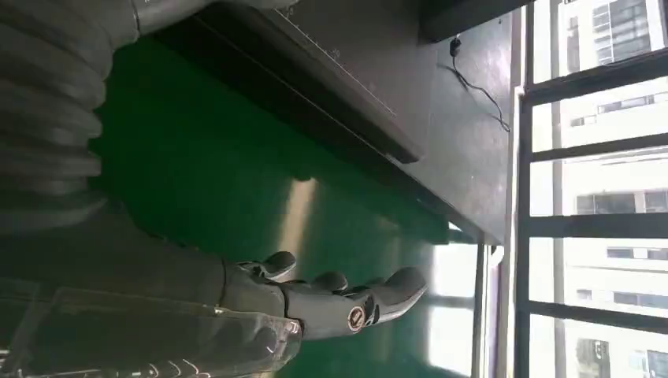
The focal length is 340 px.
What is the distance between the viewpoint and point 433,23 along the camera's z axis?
0.387 m

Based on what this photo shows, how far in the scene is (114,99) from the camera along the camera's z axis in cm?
23.7

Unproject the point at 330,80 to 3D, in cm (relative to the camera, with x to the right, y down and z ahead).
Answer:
(-0.3, -9.1, 28.1)

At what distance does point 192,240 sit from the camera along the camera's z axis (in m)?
0.273

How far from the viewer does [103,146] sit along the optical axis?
0.754 ft

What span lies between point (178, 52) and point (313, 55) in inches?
4.36

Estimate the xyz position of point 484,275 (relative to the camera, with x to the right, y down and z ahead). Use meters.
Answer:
(0.308, 0.173, 0.698)

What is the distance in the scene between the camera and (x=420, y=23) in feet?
1.305

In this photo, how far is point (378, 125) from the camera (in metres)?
0.327

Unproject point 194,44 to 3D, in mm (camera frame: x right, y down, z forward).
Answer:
(-108, -114, 262)

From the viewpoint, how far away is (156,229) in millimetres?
254

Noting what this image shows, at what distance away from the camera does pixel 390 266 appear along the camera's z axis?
1.567 ft

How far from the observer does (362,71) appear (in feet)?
1.011
